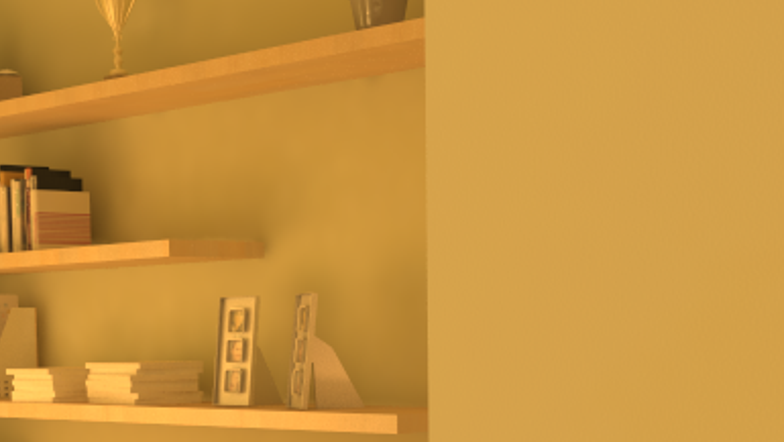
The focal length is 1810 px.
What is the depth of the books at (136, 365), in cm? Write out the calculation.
Endpoints: (86, 368), (201, 365)
Actual span ≈ 29.4 cm
Apparent span = √((201 − 86)² + (368 − 365)²) = 115 px
Distance = focal length × actual span / apparent span = 1810 × 29.4 / 115 = 462.7 cm
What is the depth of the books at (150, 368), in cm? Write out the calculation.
Endpoints: (85, 368), (201, 366)
Actual span ≈ 29.8 cm
Apparent span = √((201 − 85)² + (368 − 366)²) = 116 px
Distance = focal length × actual span / apparent span = 1810 × 29.8 / 116 = 465.0 cm
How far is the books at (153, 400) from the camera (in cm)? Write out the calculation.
Endpoints: (90, 401), (203, 399)
Actual span ≈ 29.1 cm
Apparent span = √((203 − 90)² + (401 − 399)²) = 113 px
Distance = focal length × actual span / apparent span = 1810 × 29.1 / 113 = 466.1 cm
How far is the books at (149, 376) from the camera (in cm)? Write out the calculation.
Endpoints: (88, 374), (200, 374)
Actual span ≈ 28.7 cm
Apparent span = 200 − 88 = 112 px
Distance = focal length × actual span / apparent span = 1810 × 28.7 / 112 = 463.8 cm
